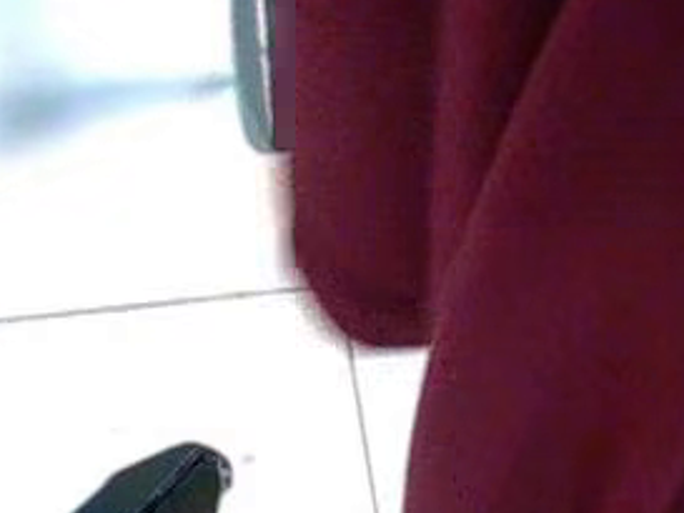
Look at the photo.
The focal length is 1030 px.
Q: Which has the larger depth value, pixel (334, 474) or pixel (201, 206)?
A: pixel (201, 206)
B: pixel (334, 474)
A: A: pixel (201, 206)
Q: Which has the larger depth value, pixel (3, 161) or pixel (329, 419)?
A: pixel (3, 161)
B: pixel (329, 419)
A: A: pixel (3, 161)
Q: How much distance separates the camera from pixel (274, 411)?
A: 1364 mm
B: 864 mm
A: B: 864 mm
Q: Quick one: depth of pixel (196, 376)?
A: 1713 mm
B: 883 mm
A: B: 883 mm
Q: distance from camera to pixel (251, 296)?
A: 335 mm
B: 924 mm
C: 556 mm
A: B: 924 mm
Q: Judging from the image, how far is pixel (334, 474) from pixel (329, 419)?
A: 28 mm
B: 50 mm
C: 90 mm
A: B: 50 mm
